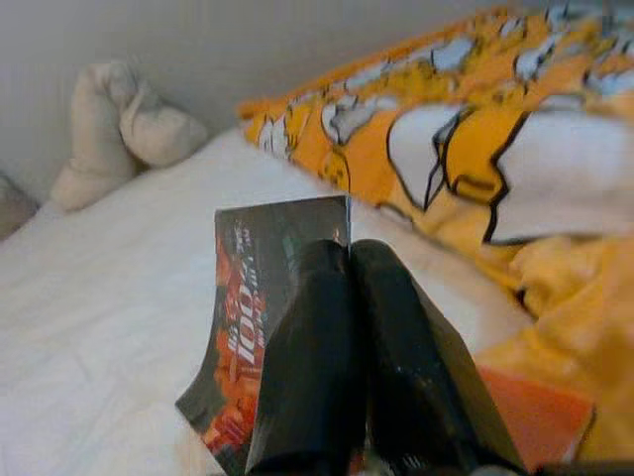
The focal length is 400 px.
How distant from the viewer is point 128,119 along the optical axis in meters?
1.048

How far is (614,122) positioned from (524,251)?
0.287 ft

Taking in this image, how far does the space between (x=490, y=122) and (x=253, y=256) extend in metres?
0.221

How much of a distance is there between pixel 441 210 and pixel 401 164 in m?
0.076

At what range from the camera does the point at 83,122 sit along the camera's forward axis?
1032 millimetres

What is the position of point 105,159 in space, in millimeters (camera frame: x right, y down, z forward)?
(-574, -198, 1071)

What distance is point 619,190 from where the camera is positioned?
19.9 centimetres

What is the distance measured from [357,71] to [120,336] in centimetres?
87.0

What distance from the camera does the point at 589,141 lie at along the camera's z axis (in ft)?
0.749

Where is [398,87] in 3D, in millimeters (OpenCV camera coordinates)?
(144, -255, 701)

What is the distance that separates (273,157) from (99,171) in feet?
1.895

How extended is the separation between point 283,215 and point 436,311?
8.1 cm

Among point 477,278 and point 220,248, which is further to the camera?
point 477,278

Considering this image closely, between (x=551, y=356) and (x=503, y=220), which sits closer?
(x=551, y=356)

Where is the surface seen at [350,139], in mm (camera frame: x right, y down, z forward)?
(40, -114, 489)

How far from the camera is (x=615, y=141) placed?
0.705ft

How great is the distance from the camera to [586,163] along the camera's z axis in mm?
224

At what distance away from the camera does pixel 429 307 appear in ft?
0.235

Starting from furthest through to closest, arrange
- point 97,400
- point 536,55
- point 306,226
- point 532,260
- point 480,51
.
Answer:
point 480,51 → point 536,55 → point 97,400 → point 532,260 → point 306,226

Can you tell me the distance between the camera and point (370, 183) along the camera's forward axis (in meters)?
0.443

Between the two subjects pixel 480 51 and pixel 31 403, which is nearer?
pixel 31 403

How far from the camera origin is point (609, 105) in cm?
24.3

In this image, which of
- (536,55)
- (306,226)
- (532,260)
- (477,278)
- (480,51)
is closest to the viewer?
(306,226)
